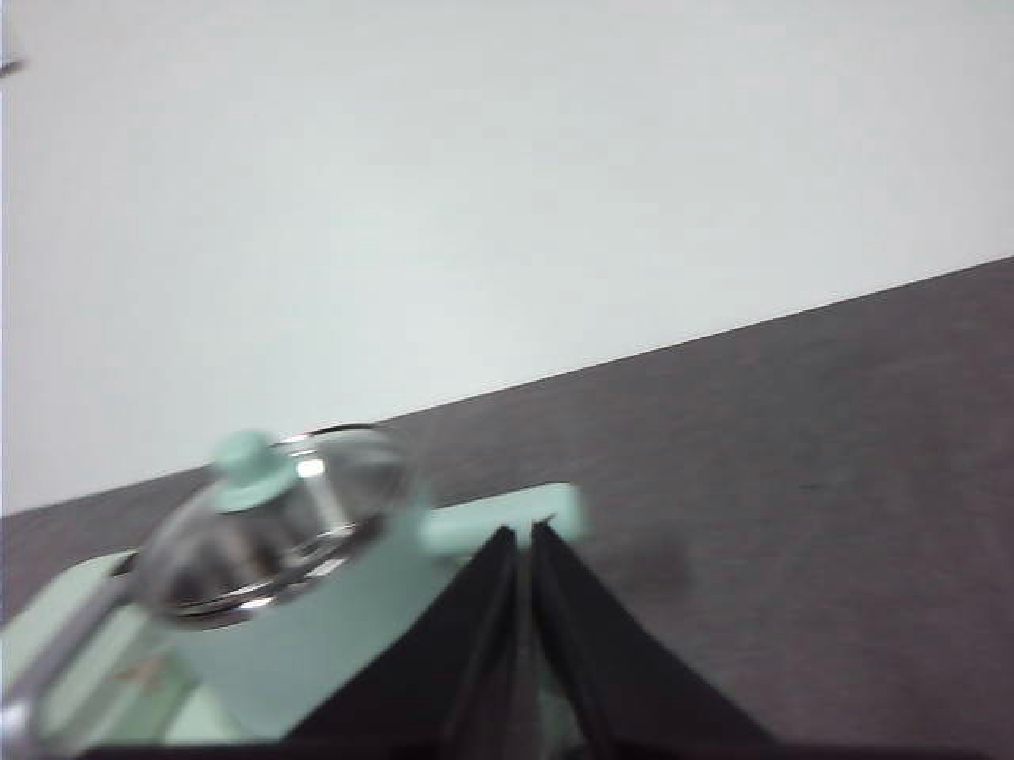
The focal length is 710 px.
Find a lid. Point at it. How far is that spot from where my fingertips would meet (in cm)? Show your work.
Where the fingertips would meet: at (525, 549), depth ≈ 12.3 cm
Lid: at (297, 505), depth ≈ 36.8 cm
Ahead = object depth − fingertip depth = 36.8 − 12.3 = 24.5 cm
Right of the fingertips ≈ -11.6 cm
Down from the fingertips ≈ 3.6 cm
Straight-line distance = √(ahead² + right² + down²) = √(24.5² + (-11.6)² + 3.6²) = 27.3 cm
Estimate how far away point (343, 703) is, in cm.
7.2
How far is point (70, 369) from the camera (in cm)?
86.9
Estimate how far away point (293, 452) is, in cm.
40.5
